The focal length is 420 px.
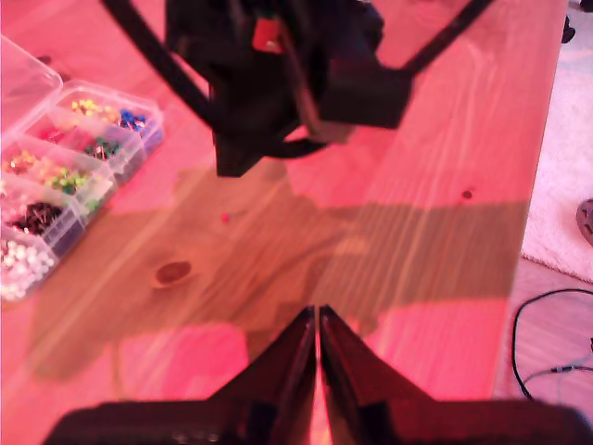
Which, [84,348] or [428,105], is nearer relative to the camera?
[84,348]

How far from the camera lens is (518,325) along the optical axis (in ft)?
3.25

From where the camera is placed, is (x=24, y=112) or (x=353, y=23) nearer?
(x=353, y=23)

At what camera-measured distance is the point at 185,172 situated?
9.34 inches

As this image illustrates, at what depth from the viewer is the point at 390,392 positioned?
0.08 m

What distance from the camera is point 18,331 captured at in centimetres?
17.9

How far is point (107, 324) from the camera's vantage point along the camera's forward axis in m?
0.18

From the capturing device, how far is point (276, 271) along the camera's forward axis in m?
0.20

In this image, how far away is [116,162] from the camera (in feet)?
0.70

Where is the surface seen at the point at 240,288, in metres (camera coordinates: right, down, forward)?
(-0.029, 0.029, 0.197)

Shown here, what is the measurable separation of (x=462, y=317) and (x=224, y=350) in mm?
109

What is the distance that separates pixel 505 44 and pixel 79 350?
14.30 inches

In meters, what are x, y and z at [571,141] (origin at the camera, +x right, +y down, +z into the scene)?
(0.867, -0.278, 1.360)

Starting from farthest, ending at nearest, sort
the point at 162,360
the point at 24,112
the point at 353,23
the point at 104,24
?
1. the point at 104,24
2. the point at 24,112
3. the point at 162,360
4. the point at 353,23

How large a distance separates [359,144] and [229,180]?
0.09 m

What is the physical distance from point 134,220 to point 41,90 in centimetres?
12.6

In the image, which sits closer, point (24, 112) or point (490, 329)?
point (490, 329)

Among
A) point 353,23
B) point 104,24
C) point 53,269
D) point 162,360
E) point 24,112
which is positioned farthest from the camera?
point 104,24

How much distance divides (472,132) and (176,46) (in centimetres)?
22.2

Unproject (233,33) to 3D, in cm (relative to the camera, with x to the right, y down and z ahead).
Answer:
(-1.8, -5.0, 10.9)

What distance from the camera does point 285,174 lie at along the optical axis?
24.2 centimetres

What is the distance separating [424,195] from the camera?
0.24 meters

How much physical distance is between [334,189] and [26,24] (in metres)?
0.27
